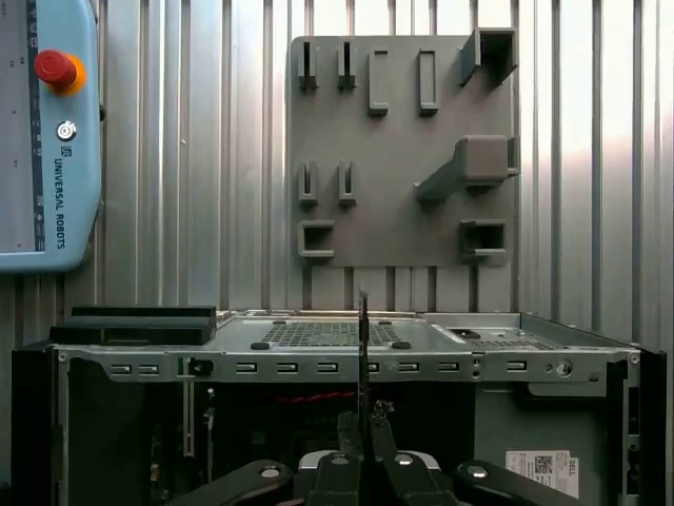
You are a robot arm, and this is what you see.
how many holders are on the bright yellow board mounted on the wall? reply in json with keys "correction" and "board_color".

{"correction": "the board on the wall isn't yellow, it's grey", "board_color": "grey"}

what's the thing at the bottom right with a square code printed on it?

it's a white dell label stuck on a grey metal part.

What's the depth of the point at (612,481) in this frame?

Looks like 237 mm.

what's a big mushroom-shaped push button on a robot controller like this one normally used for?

it's normally used to stop the robot right away in an emergency.

Are the camera and the teach pendant near (47,138) separated by more than 800 mm? (yes/no)

no

distance from camera to the point at (302,335)?

Close to 278 mm.

